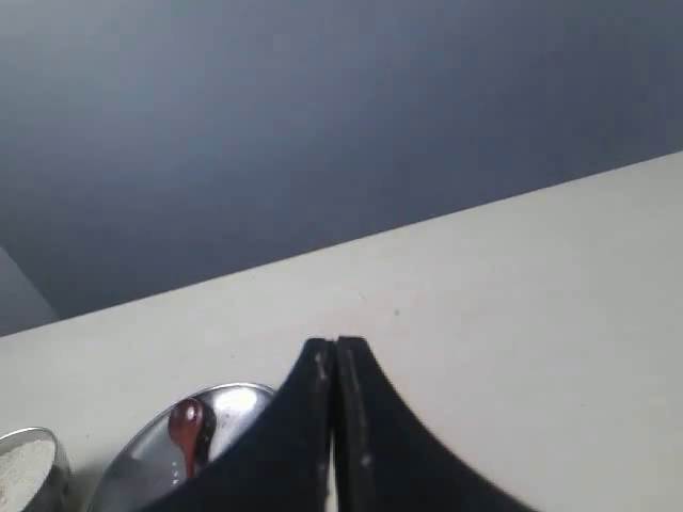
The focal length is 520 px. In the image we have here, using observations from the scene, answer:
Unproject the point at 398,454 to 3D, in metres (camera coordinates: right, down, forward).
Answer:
(0.008, 0.030, 0.072)

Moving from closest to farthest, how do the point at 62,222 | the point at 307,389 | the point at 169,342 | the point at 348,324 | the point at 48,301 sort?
the point at 307,389, the point at 348,324, the point at 169,342, the point at 62,222, the point at 48,301

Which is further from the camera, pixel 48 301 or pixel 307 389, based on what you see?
pixel 48 301

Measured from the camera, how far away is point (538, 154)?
901 millimetres

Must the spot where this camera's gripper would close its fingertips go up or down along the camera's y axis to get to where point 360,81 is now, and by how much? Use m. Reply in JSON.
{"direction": "up", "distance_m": 0.281}

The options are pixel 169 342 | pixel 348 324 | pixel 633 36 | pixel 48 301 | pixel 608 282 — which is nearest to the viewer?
pixel 608 282

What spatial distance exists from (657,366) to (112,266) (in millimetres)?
1003

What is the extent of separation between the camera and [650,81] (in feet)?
2.70

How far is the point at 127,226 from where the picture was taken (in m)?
1.05

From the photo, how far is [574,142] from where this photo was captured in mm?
886

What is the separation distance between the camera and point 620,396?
0.41 m

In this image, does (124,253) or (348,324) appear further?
(124,253)

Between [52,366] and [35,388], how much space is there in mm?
40

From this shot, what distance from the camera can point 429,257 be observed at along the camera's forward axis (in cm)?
65.3

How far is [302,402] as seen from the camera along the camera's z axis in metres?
0.09

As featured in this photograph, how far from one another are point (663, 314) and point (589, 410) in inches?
4.88

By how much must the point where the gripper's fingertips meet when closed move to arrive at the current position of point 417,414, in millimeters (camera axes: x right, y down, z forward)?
(68, 125, 339)

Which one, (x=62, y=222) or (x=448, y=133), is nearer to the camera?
(x=448, y=133)

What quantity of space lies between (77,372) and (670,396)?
673 mm

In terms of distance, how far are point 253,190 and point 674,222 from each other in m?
0.67

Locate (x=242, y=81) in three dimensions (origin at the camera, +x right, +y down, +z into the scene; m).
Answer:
(-0.161, -0.253, 0.875)

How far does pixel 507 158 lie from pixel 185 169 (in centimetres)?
57.7

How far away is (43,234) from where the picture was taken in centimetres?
109.2

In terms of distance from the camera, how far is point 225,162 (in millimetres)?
958

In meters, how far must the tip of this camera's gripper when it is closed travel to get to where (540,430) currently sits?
0.35

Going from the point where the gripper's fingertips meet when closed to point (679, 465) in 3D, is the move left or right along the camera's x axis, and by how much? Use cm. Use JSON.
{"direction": "right", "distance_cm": 22.6}

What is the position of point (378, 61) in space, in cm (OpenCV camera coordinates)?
(6.1, -27.5, 83.8)
